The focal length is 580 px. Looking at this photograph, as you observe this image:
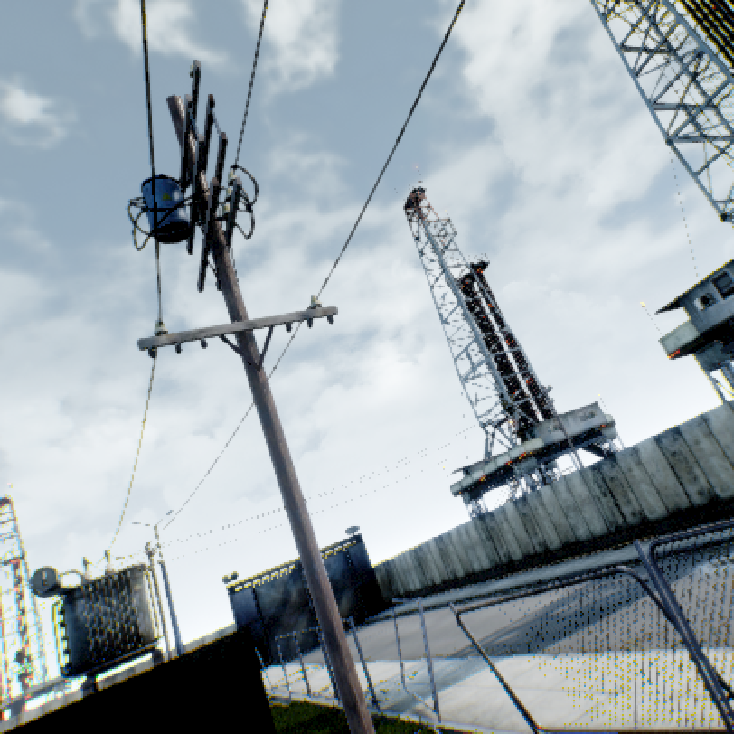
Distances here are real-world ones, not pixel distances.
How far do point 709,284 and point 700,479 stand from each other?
7657 mm

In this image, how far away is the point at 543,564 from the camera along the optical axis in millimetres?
30201

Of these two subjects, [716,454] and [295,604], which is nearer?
[716,454]

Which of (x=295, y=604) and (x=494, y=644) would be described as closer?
(x=494, y=644)

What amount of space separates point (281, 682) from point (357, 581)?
18.6m

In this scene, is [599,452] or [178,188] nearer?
[178,188]

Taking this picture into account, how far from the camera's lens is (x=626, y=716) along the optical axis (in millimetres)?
8300

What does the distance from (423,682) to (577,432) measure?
109 feet

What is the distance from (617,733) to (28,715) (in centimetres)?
4064

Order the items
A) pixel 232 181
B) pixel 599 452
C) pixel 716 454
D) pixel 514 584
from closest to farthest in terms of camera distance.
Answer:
pixel 232 181, pixel 716 454, pixel 514 584, pixel 599 452

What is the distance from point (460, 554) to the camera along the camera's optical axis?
38.2 metres

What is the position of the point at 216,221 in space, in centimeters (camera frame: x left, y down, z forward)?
(194, -193, 755)

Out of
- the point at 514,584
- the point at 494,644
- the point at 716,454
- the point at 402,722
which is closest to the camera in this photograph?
the point at 402,722

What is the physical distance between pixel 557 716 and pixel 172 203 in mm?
9611

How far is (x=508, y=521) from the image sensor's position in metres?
32.4

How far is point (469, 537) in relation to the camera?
120 feet

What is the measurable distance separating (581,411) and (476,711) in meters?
38.5

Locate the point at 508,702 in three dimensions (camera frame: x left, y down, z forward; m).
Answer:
(-2.69, 6.13, 11.33)

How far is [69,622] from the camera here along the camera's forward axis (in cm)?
2247

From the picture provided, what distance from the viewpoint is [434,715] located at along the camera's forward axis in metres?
12.8

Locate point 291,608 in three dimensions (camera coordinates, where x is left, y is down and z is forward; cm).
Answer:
(545, 1811, 4747)

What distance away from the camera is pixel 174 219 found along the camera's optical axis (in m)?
7.74

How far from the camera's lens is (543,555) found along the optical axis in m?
30.2
